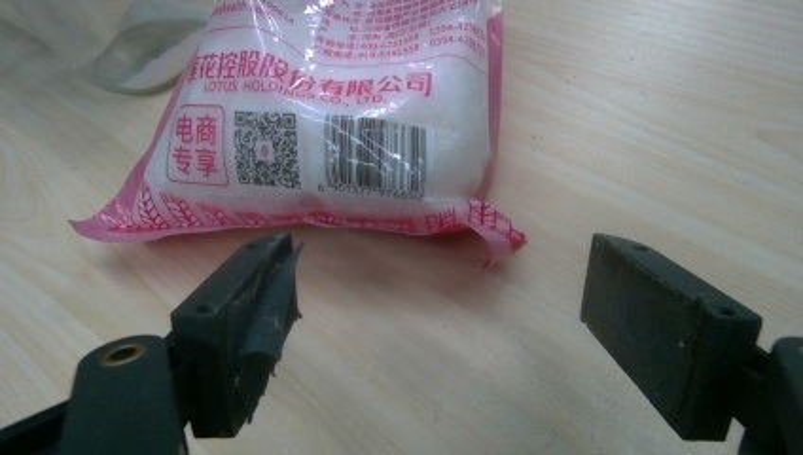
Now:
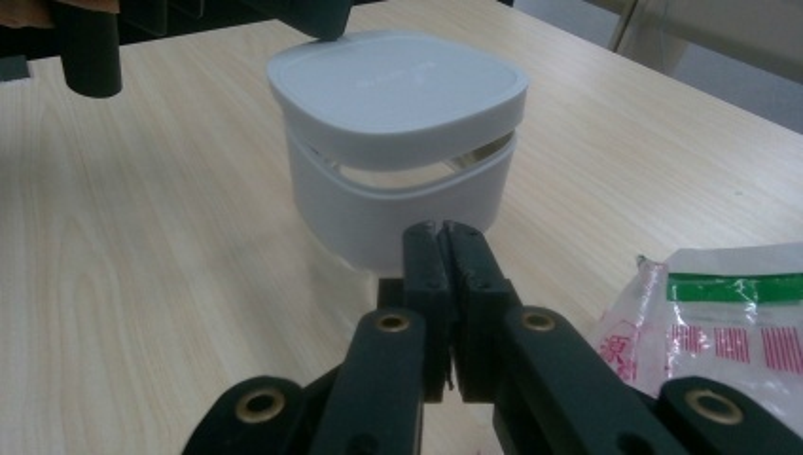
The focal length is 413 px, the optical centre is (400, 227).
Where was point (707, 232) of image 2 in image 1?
out of view
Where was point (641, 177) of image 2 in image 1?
out of view
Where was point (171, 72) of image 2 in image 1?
out of view
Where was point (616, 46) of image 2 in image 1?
out of view
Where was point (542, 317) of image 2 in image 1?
on the gripper
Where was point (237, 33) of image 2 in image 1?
out of view
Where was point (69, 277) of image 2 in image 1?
out of view
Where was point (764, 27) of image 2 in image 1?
out of view
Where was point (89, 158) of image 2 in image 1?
out of view
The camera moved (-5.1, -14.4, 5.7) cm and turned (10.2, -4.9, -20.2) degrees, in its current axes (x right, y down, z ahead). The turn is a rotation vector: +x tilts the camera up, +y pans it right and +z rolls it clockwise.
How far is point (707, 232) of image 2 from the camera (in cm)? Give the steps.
Same point in image 1: out of view, so can't triangulate
Depth by eye ≈ 26.6 cm
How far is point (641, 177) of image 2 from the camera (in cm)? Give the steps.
Same point in image 1: out of view, so can't triangulate
Depth by eye ≈ 30.2 cm
